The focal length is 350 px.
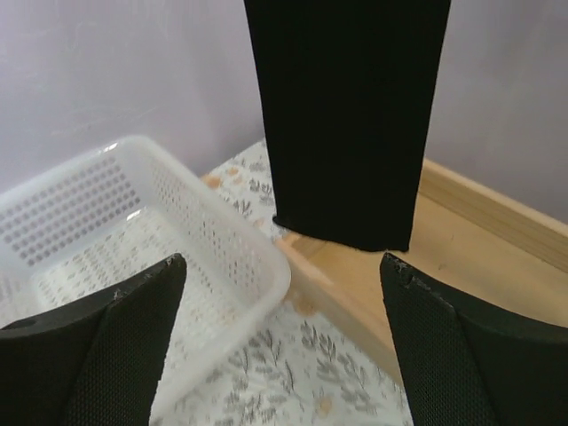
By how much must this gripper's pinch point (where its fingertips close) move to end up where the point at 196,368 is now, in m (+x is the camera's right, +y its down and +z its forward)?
(-0.063, 0.092, 0.104)

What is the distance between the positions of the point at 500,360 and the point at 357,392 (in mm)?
295

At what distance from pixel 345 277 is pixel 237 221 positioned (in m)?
0.147

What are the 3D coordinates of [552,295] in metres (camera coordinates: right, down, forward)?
(0.280, 0.082, 0.359)

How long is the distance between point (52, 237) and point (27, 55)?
0.222 m

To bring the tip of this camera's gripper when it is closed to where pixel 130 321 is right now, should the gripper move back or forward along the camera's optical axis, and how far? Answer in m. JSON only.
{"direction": "back", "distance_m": 0.051}

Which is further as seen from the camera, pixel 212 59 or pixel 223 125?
pixel 223 125

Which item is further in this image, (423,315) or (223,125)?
(223,125)

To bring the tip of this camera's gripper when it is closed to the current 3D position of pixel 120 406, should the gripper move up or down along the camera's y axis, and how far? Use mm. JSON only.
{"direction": "down", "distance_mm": 32}

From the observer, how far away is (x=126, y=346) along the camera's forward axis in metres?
0.096

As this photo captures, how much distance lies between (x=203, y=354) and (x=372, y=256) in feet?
0.774

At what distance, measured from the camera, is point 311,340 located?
36.4cm

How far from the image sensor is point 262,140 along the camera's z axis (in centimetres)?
62.1

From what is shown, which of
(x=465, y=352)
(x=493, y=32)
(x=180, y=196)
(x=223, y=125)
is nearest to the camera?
(x=465, y=352)

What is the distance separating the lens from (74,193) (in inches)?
18.17

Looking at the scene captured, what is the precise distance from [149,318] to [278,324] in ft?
0.934

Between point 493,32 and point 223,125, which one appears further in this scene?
point 223,125

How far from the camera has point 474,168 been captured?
0.450 meters

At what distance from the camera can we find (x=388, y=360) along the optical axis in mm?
314

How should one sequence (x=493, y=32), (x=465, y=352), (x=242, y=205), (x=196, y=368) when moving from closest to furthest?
(x=465, y=352) < (x=196, y=368) < (x=493, y=32) < (x=242, y=205)

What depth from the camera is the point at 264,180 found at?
546mm

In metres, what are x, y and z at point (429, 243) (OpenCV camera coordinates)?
(0.175, 0.032, 0.420)

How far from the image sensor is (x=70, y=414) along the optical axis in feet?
0.240

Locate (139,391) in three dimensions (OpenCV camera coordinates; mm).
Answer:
(-44, 53, 105)

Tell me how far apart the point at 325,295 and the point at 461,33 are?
31.7cm

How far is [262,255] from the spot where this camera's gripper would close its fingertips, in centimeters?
17.5

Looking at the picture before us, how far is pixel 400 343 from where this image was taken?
0.401 feet
